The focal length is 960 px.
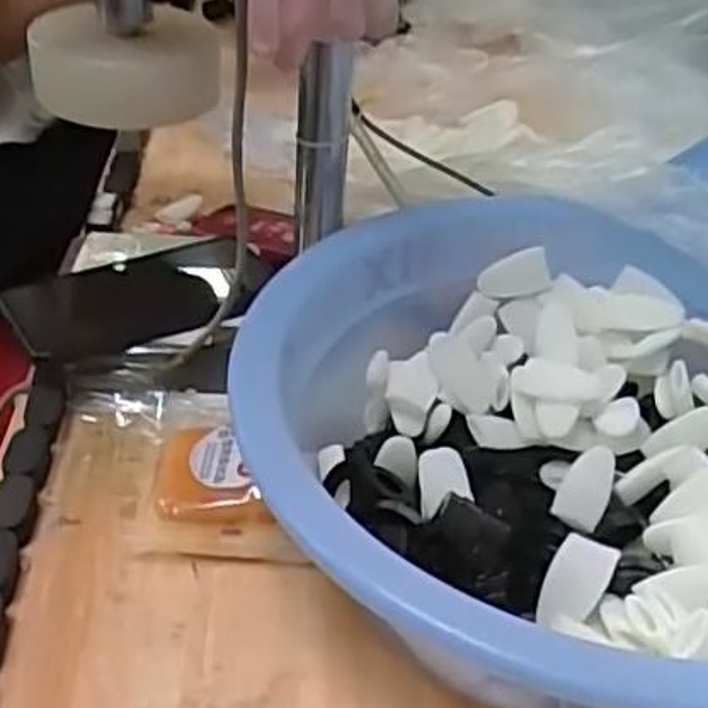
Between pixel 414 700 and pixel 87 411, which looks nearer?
pixel 414 700

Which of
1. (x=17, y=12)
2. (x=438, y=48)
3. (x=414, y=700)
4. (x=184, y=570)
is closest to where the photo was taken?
(x=414, y=700)

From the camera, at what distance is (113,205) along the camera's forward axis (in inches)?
29.11

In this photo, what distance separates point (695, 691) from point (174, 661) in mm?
232

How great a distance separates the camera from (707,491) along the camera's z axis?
0.469 metres

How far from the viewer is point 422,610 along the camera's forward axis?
32.8 cm

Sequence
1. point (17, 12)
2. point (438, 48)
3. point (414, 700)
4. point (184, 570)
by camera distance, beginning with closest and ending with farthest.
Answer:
point (414, 700), point (184, 570), point (17, 12), point (438, 48)

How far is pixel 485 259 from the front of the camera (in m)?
0.584

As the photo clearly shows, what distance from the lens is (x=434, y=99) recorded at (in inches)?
38.29

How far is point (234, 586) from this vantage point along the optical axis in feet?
1.540

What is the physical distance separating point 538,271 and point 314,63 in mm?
192

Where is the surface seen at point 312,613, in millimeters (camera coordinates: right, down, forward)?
(-20, 124, 455)

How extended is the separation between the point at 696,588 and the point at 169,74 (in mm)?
353

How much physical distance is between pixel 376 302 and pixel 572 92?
0.397 m

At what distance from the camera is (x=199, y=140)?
34.84 inches

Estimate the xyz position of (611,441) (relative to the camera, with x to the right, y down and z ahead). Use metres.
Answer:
(0.139, 0.047, 0.513)

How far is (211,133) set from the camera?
2.878 feet

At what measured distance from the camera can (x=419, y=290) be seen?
0.565m

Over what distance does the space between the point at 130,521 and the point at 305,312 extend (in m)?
0.148

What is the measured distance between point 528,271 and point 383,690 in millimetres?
272

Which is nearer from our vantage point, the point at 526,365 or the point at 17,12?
the point at 526,365

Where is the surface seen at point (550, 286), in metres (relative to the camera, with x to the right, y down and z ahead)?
(0.120, -0.041, 0.587)
